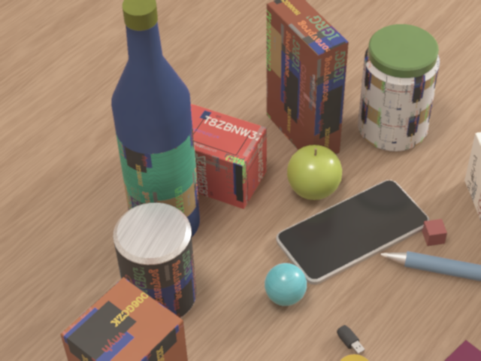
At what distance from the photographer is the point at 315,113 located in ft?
3.554

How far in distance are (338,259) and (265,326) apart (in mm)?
108

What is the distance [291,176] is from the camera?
109.1 cm

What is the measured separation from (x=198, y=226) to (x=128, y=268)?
0.161 m

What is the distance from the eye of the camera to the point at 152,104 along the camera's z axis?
92.5 centimetres

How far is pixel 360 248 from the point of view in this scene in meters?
1.060

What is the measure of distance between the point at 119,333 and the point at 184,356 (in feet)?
0.226

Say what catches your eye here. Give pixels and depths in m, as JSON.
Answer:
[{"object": "cube", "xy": [434, 232], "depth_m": 1.057}, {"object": "jar", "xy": [397, 86], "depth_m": 1.078}]

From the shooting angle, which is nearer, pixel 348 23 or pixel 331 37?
pixel 331 37

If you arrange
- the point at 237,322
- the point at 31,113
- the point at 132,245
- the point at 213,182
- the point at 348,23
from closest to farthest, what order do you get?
the point at 132,245 < the point at 237,322 < the point at 213,182 < the point at 31,113 < the point at 348,23

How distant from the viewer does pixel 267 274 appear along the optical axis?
1015 millimetres

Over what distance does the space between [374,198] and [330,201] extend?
4.9 centimetres

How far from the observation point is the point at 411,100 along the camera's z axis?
43.04 inches

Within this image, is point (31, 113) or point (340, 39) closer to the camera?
point (340, 39)

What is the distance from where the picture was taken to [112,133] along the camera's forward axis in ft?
3.900

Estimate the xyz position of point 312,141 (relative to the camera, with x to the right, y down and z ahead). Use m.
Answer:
(0.080, -0.043, 1.120)

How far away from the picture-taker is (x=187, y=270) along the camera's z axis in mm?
970

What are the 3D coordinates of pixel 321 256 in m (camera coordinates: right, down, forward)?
(0.085, 0.080, 1.054)
